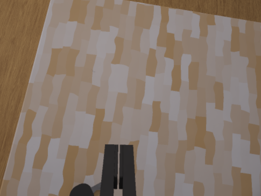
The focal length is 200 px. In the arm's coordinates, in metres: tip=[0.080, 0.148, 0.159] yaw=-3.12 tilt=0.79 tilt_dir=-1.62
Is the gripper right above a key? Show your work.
Key: at (83, 195)
Going straight down, the gripper lands at: (114, 149)
Offset right in the image ≈ -0.027 m
Offset up in the image ≈ -0.041 m
Image right, in the arm's axes = (cos(yaw), sin(yaw)) = (cos(-3.12), sin(-3.12)) = (-1.000, -0.022)
Image up, in the arm's axes = (-sin(yaw), cos(yaw)) = (0.022, -1.000)
Move = offset right * image right + offset up * image up = -0.027 * (-1.000, -0.022) + (-0.041) * (0.022, -1.000) = (0.026, 0.042) m
Goal = tip + move = (0.080, 0.148) + (0.026, 0.042) = (0.106, 0.190) m
Length of the move = sqrt(0.026^2 + 0.042^2) = 0.049 m
Lined up (within 0.02 m)? 0.049 >= 0.02, so no
